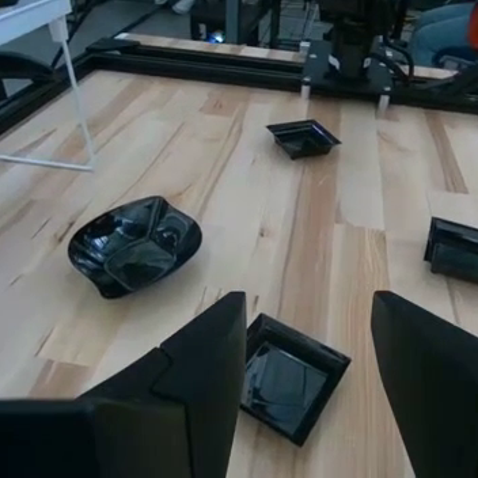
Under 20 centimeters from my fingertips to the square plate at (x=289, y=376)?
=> yes
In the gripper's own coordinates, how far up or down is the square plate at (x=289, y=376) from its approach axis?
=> 10.4 centimeters down
